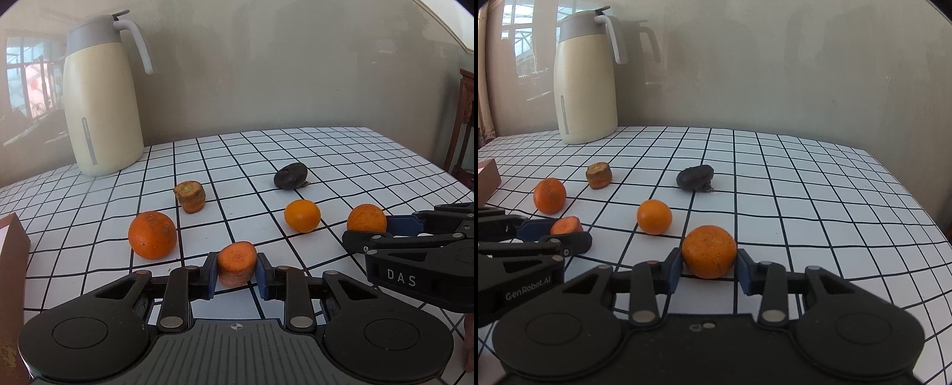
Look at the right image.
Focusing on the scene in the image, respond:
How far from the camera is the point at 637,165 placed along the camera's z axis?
0.30 m

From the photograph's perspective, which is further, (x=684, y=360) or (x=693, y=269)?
(x=693, y=269)

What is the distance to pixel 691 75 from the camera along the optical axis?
16.11 inches

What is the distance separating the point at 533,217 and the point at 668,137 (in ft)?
0.90

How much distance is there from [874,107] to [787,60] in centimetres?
24.7

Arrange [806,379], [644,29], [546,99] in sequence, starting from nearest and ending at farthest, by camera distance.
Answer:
[806,379], [644,29], [546,99]

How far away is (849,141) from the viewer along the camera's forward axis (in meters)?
0.44

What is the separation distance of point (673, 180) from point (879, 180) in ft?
1.16

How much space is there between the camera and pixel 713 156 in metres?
0.33

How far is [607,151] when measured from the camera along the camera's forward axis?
1.124ft

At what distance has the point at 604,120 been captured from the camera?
37.3 centimetres

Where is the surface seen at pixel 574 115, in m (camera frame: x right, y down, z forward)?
(-0.250, -0.159, 0.331)

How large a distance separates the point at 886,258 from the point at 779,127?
363 mm

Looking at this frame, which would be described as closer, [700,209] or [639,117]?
[700,209]

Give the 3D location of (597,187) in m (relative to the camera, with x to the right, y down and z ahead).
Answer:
(-0.138, -0.016, 0.246)

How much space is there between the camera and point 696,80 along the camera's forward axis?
415mm

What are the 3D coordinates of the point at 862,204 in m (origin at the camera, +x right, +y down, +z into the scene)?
(0.205, 0.005, 0.244)

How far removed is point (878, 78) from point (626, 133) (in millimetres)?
590

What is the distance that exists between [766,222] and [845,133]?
0.39 m

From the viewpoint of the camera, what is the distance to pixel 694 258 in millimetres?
130

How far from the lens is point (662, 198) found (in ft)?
0.78

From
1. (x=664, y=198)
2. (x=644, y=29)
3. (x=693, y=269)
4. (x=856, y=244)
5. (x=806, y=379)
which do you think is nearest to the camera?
(x=806, y=379)
